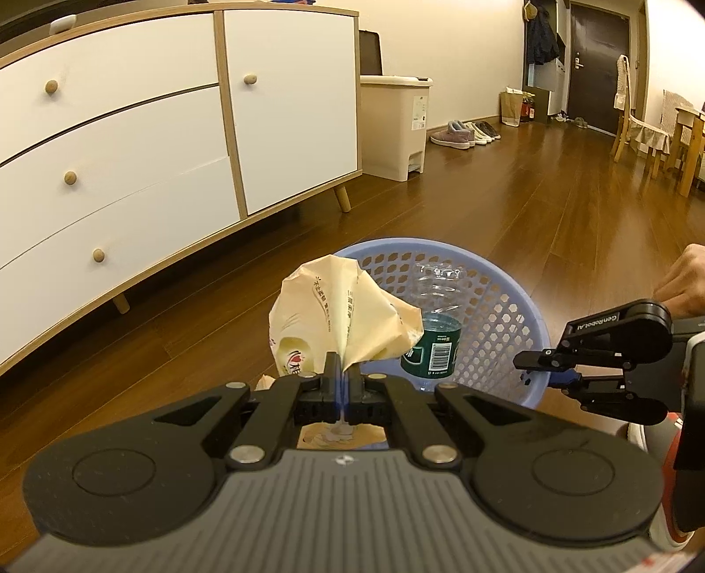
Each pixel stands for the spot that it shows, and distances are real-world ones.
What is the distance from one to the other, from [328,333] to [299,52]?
68.5 cm

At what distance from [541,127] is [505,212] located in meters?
2.464

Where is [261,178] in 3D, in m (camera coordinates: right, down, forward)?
(-0.172, -0.221, 0.654)

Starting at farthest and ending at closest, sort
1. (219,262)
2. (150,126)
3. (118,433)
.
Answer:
1. (219,262)
2. (150,126)
3. (118,433)

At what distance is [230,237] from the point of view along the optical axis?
86.4cm

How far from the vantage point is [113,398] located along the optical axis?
445 mm

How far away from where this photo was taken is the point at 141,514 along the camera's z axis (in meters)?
0.039

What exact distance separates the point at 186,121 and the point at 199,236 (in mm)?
223

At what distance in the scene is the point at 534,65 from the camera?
280.0 centimetres

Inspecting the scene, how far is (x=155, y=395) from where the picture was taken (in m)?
0.460

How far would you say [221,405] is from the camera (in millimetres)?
78

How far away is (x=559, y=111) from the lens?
10.074 ft

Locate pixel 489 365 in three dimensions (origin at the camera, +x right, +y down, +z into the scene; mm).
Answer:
(168, 94, 347)

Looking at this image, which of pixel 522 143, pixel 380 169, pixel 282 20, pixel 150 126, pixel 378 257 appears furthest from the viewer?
pixel 522 143

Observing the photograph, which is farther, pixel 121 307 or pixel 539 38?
pixel 539 38

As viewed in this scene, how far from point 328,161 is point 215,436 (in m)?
0.784

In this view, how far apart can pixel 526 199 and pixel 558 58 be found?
11.180 ft

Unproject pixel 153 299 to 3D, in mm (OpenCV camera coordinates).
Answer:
(-435, 34, 663)

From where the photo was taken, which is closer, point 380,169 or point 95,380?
point 95,380

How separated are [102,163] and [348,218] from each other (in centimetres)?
65.5

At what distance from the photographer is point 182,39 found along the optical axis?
1.278 feet

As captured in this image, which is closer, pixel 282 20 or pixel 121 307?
pixel 282 20

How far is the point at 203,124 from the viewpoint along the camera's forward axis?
19.85 inches
